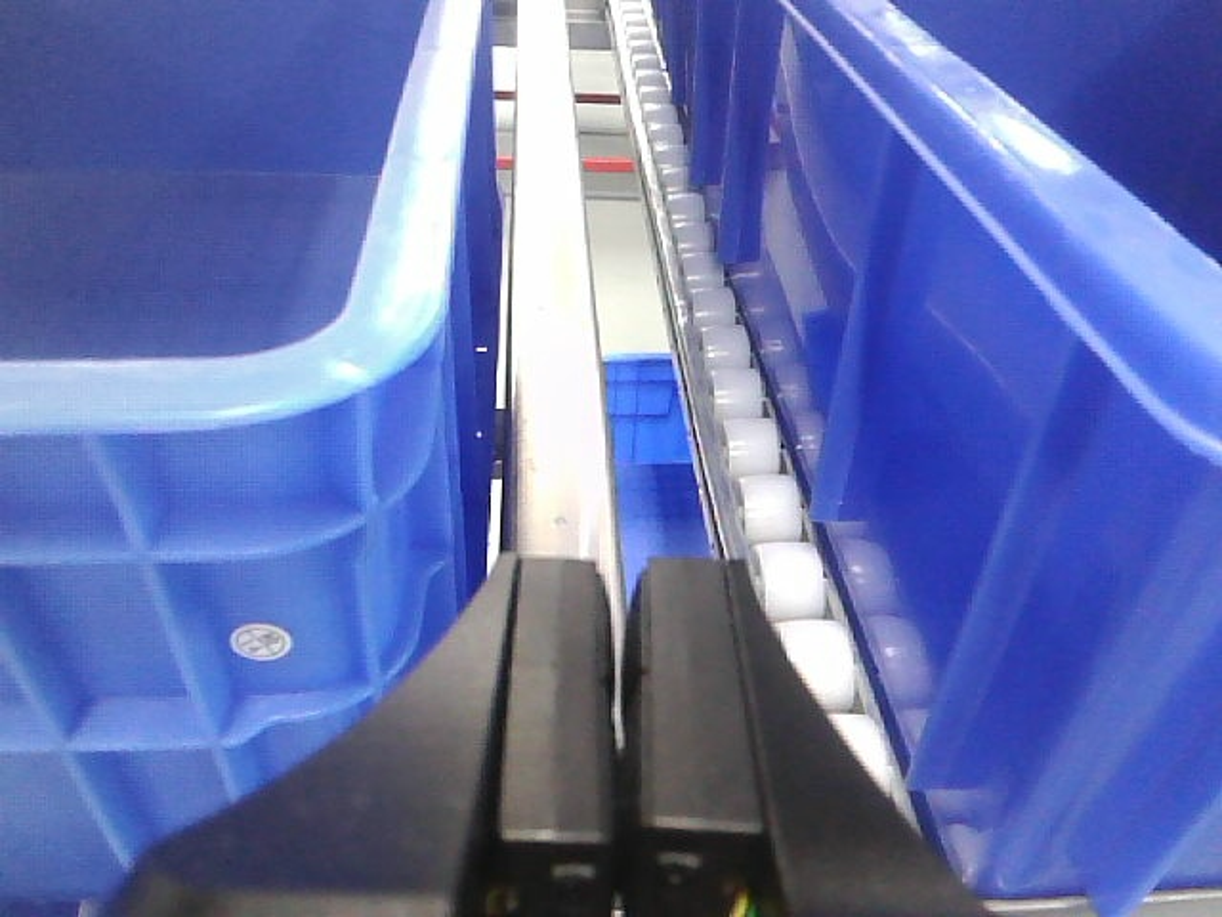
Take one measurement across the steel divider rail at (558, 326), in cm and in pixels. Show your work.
Real size ≈ 3.6 cm
Opposite edges: (510, 330), (596, 323)
Size in the image = sqrt((596 - 510)^2 + (330 - 323)^2) = 86 px
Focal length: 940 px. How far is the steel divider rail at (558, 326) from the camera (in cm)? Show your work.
Depth = focal length * real size / size in the image = 940 * 3.6 / 86 = 39.3 cm
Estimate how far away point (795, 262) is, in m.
0.369
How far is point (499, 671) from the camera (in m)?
0.090
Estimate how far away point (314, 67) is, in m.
0.487
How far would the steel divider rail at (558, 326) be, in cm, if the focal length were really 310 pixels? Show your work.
Depth = focal length * real size / size in the image = 310 * 3.6 / 86 = 13.0 cm
